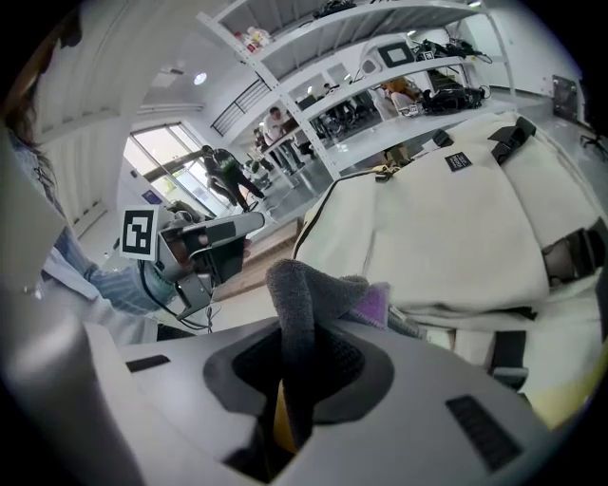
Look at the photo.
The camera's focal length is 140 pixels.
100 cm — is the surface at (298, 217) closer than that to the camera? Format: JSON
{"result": false}
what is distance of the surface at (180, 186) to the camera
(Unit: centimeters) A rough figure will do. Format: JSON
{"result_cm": 327}
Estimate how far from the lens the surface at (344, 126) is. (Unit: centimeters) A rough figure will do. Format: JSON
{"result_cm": 294}
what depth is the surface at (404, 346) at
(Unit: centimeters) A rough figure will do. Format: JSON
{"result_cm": 5}
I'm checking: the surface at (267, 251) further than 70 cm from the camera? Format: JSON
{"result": true}
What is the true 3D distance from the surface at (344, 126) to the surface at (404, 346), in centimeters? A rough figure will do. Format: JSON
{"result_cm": 434}
